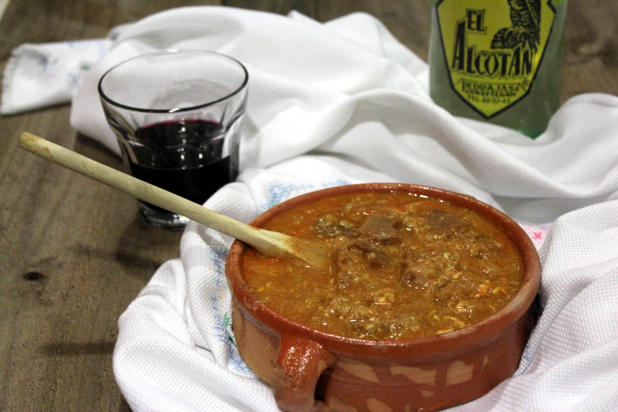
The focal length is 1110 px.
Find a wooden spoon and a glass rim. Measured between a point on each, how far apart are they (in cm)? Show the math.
Wooden spoon: at (179, 203), depth ≈ 53.2 cm
Glass rim: at (173, 109), depth ≈ 61.5 cm
Offset across the image ≈ 5.4 cm
Depth offset = 61.5 - 53.2 = 8.3 cm
Distance = √(offset across the image² + depth offset²) = √(5.4² + 8.3²) = 9.9 cm
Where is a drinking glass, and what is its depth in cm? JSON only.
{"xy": [177, 123], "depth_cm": 64.5}
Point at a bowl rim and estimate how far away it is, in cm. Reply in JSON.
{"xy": [411, 343], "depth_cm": 47.1}
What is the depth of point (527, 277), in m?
0.509
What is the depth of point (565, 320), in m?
0.499
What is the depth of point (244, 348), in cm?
52.0
